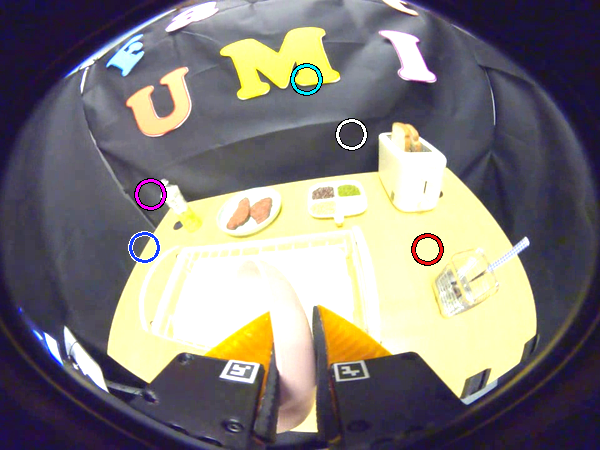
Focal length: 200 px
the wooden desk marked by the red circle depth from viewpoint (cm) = 38
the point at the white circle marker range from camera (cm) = 64
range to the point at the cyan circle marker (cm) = 49
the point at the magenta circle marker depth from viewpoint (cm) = 80
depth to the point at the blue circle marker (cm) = 82
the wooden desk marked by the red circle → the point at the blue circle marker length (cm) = 119
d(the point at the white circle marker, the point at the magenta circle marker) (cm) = 97
